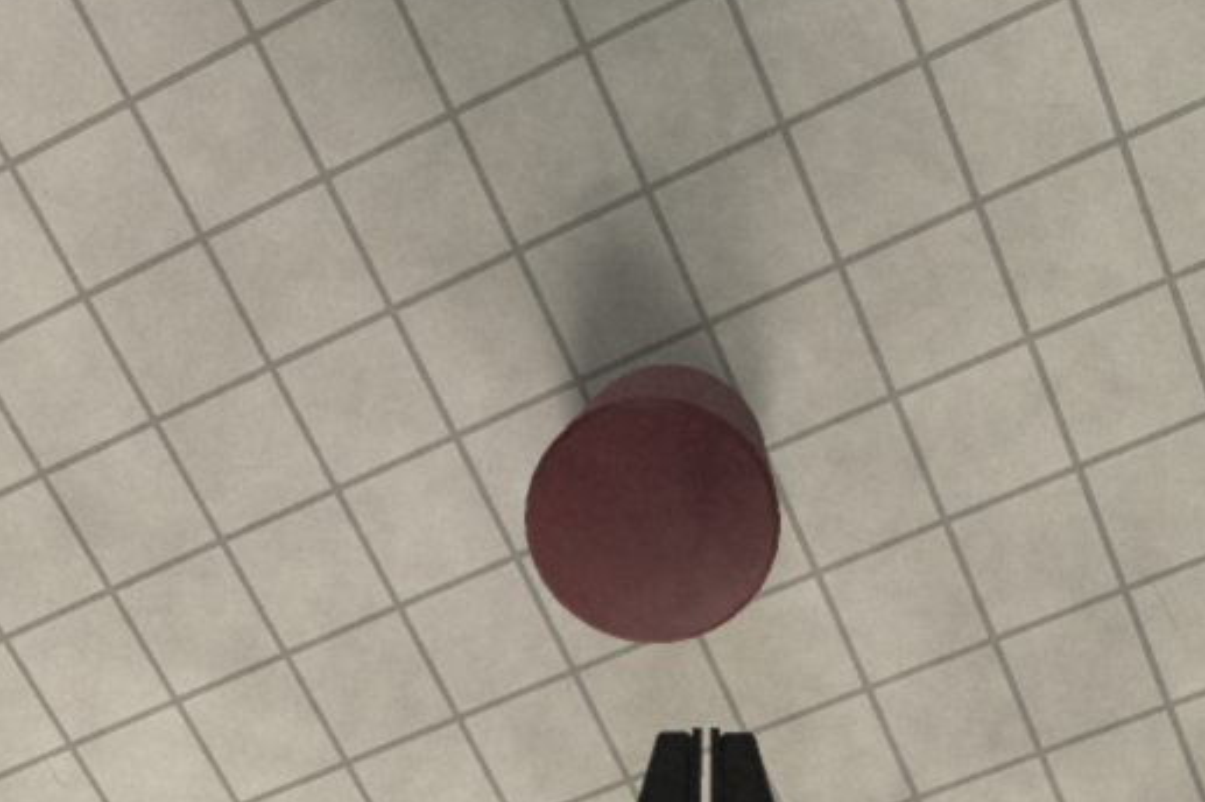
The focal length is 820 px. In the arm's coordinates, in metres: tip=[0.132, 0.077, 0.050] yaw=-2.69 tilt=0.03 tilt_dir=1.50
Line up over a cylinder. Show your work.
Cylinder: pixel (656, 507)
Spot straight below the gripper: (712, 558)
Gap right in the image ≈ -0.009 m
Gap up in the image ≈ 0.027 m
Image right, in the arm's axes = (cos(yaw), sin(yaw)) = (cos(-2.69), sin(-2.69)) = (-0.900, -0.436)
Image up, in the arm's axes = (-sin(yaw), cos(yaw)) = (0.436, -0.900)
Move = gap right × image right + gap up × image up = -0.009 × (-0.900, -0.436) + 0.027 × (0.436, -0.900) = (0.020, -0.020) m
Goal = tip + move = (0.132, 0.077) + (0.020, -0.020) = (0.152, 0.057) m
Length of the move = √(0.020² + (-0.020)²) = 0.028 m
Lined up already (within 0.02 m)? 0.028 ≥ 0.02, so no
